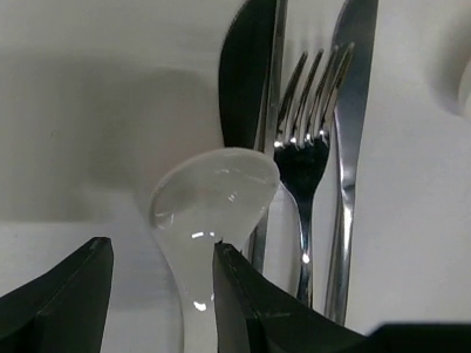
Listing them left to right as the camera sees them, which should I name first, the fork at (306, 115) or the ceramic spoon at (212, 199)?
The ceramic spoon
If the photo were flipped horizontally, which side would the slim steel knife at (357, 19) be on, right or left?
Left
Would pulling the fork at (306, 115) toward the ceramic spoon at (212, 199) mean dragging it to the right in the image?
No
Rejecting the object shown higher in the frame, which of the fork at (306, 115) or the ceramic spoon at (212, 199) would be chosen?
The ceramic spoon
